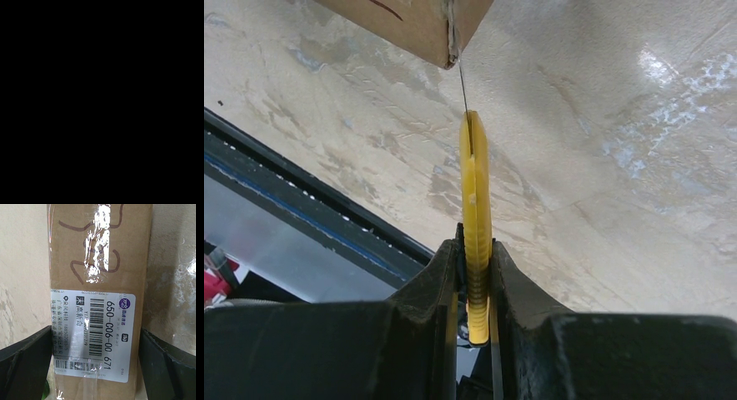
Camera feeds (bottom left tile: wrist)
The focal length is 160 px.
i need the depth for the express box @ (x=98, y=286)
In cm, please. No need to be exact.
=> 12 centimetres
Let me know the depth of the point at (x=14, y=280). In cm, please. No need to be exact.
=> 36 centimetres
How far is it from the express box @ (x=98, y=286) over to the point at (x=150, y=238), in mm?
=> 89 millimetres
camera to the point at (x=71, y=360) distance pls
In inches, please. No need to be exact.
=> 5 inches
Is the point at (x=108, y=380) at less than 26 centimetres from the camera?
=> Yes
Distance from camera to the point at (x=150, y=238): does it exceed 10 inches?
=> No
